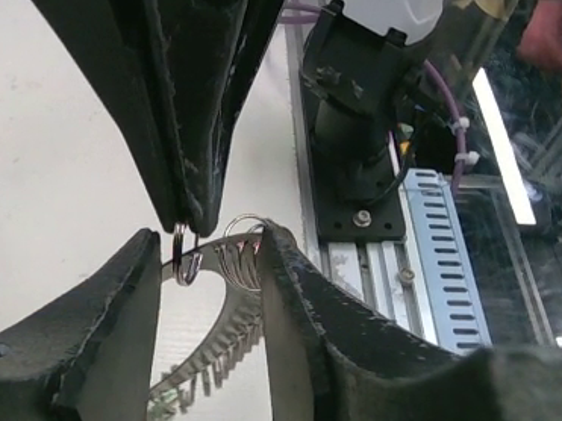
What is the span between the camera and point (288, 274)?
0.111 m

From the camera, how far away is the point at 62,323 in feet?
0.276

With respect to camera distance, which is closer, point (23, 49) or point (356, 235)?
point (356, 235)

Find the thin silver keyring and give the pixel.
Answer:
[181, 252]

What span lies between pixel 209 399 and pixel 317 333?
333mm

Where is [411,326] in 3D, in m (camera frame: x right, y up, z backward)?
(0.092, -0.083, -0.447)

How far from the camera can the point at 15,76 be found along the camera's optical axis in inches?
20.83

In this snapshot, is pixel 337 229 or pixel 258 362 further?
pixel 337 229

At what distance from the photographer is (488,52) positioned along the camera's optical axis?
2.050 feet

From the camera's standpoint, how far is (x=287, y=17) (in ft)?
2.003

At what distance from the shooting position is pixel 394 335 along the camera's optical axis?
86 mm

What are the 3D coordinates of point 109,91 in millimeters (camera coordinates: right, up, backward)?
(-34, 24, -115)

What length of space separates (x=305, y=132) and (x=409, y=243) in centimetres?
13.2

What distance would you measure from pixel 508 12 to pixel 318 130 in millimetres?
315

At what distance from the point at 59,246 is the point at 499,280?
1.101ft

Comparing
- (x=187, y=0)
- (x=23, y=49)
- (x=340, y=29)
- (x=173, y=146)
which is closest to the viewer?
(x=187, y=0)

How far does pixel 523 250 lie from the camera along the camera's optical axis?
494 millimetres

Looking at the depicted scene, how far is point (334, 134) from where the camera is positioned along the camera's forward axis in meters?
0.477
